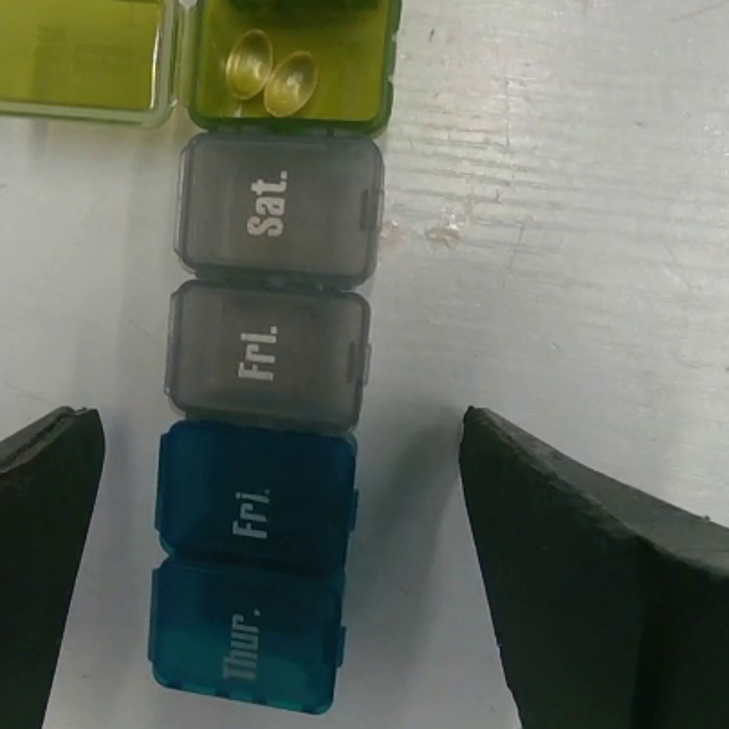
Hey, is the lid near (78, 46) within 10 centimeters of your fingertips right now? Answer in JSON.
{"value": true}
